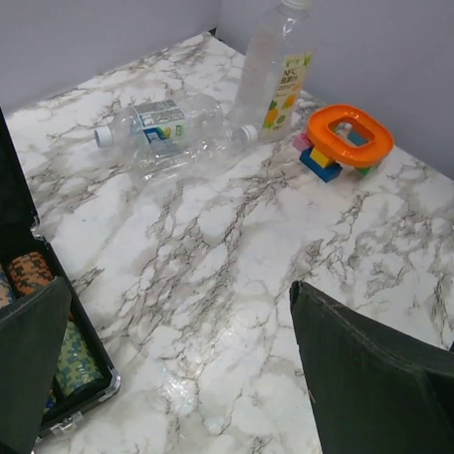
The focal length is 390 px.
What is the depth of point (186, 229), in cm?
53.8
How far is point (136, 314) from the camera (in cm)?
45.6
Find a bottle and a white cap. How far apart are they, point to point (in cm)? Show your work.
Bottle: at (283, 44), depth ≈ 52.0 cm
White cap: at (104, 136), depth ≈ 55.8 cm
Gap across the image ≈ 27.4 cm
Depth gap = 55.8 - 52.0 = 3.8 cm
Total distance = √(gap across the image² + depth gap²) = √(27.4² + 3.8²) = 27.7 cm
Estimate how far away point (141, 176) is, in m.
0.584
